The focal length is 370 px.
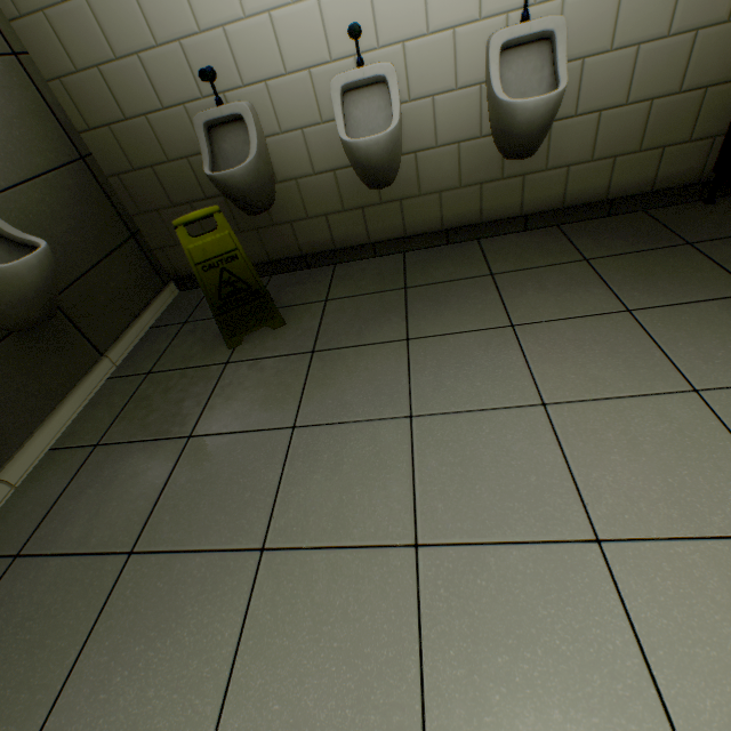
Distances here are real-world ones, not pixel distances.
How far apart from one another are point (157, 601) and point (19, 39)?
2.82m

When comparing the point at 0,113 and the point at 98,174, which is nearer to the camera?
the point at 0,113

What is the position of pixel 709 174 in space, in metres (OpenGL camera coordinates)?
(2.02, 1.12, -2.15)

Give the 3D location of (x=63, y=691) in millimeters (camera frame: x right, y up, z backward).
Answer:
(-838, -904, -1014)

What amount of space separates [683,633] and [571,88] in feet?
7.75

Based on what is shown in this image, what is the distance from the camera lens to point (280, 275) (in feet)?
8.90

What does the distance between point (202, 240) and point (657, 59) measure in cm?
245

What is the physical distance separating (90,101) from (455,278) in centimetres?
232

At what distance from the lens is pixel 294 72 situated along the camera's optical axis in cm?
194

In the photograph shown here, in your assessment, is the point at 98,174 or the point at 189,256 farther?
the point at 98,174

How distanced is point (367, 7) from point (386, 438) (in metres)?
2.04

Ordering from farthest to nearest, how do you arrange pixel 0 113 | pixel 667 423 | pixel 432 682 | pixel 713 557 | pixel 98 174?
pixel 98 174
pixel 0 113
pixel 667 423
pixel 713 557
pixel 432 682

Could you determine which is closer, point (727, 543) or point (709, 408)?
point (727, 543)

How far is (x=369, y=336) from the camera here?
193cm

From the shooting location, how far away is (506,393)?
145 cm

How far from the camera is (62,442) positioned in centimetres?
182

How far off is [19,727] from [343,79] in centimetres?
272

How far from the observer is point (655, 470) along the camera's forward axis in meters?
1.12

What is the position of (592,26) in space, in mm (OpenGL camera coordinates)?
(1092, 1631, -1760)

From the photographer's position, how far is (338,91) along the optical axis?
1.91 m

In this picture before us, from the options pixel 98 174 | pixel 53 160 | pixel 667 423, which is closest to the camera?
pixel 667 423

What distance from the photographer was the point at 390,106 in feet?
6.52

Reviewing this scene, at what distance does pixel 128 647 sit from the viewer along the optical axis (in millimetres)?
1062
